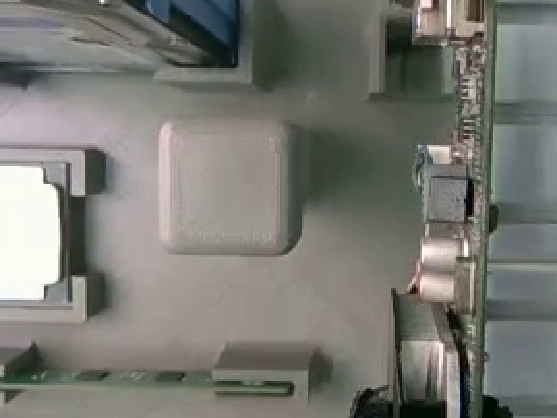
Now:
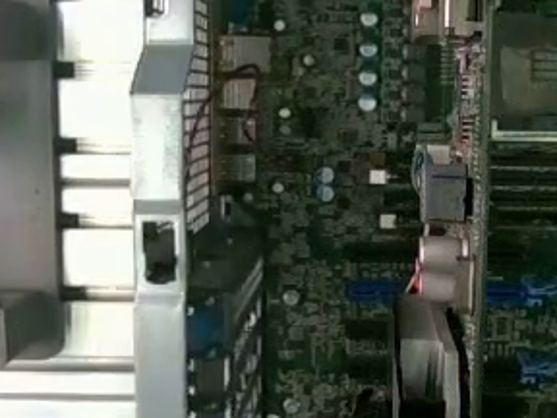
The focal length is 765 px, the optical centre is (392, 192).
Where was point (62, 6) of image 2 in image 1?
hidden
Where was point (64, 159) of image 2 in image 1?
hidden
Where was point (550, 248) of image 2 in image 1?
out of view
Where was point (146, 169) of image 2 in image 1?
out of view
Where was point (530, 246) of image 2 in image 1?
out of view
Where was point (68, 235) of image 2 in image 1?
hidden
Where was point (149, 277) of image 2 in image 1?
out of view
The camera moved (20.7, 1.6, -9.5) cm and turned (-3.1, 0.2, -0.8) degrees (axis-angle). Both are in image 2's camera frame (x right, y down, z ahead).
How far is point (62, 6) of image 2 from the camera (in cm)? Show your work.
In image 1: hidden, so can't triangulate
Depth by eye ~ 39.2 cm
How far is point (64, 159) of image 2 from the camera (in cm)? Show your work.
In image 1: hidden, so can't triangulate
Depth by eye ~ 40.2 cm
